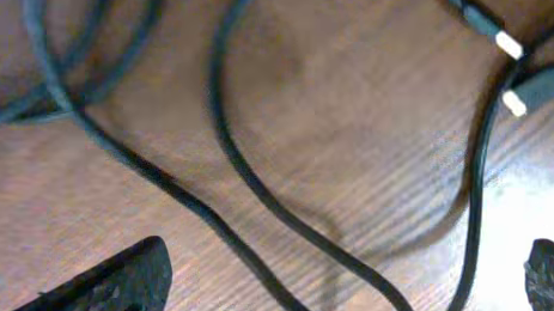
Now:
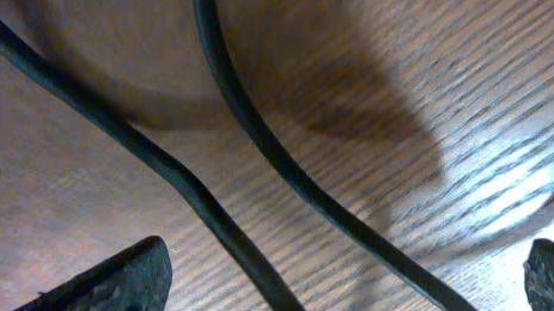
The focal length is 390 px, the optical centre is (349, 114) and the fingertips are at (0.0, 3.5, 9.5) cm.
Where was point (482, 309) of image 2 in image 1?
[411, 295]
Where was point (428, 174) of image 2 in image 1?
[365, 200]
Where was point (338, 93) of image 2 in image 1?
[303, 153]
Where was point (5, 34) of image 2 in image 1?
[101, 133]
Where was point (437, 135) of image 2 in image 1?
[368, 174]
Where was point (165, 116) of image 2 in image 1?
[193, 175]
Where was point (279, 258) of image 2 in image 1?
[271, 264]
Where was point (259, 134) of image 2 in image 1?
[253, 183]
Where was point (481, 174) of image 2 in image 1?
[401, 197]
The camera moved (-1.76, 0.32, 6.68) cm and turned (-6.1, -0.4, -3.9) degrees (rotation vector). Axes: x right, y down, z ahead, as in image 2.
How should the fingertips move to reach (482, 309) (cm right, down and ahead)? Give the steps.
In image 1: (411, 295)
Lens distortion: small
Corrected for the turn = (411, 295) rotated by (6.1, 0.4, 3.9) degrees = (401, 251)
Shift in x = 401 − 482 = -81 px
Pixels from centre = 401 − 349 = 52 px
Depth = (focal length × move right − pixels from centre × move ahead) / shift = (390 × (-1.76) − 52 × 6.68) / (-81) = (-686.4 − 347.36) / (-81) = -1033.76 / (-81) = 12.8 cm
Right of the camera = (x − centre x) × depth / focal length = (482 − 349) × 12.8 / 390 = 4.4 cm
Down from the camera = (y − centre y) × depth / focal length = (309 − 114) × 12.8 / 390 = 6.4 cm
From the fingertips = (right, down, depth) − fingertips = (4.4, 6.4, 12.8) − (0.0, 3.5, 9.5) = (4.4, 2.9, 3.3) cm
If I closed now, would that point be between the fingertips? no
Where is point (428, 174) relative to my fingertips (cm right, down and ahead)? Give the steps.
In image 1: (365, 200)
Lens distortion: small
Corrected for the turn = (365, 200) rotated by (6.1, 0.4, 3.9) degrees = (363, 158)
Shift in x = 363 − 428 = -65 px
Pixels from centre = 363 − 349 = 14 px
Depth = (focal length × move right − pixels from centre × move ahead) / shift = (390 × (-1.76) − 14 × 6.68) / (-65) = (-686.4 − 93.52) / (-65) = -779.92 / (-65) = 12.0 cm
Right of the camera = (x − centre x) × depth / focal length = (428 − 349) × 12.0 / 390 = 2.4 cm
Down from the camera = (y − centre y) × depth / focal length = (174 − 114) × 12.0 / 390 = 1.8 cm
From the fingertips = (right, down, depth) − fingertips = (2.4, 1.8, 12.0) − (0.0, 3.5, 9.5) = (2.4, -1.7, 2.5) cm
If I closed now, would that point be between the fingertips? no
